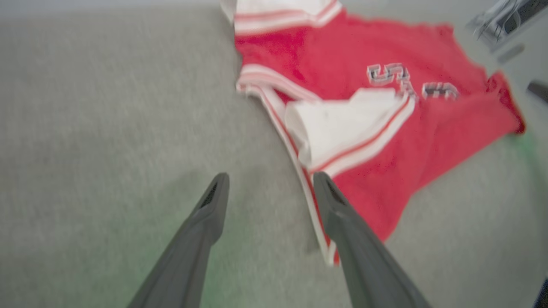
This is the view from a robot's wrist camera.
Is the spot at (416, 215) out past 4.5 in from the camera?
yep
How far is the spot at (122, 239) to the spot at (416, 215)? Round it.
It's about 26 cm.
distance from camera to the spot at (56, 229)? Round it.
13 cm.
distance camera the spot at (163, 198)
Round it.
It's about 16 cm away.
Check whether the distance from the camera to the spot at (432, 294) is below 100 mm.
nope
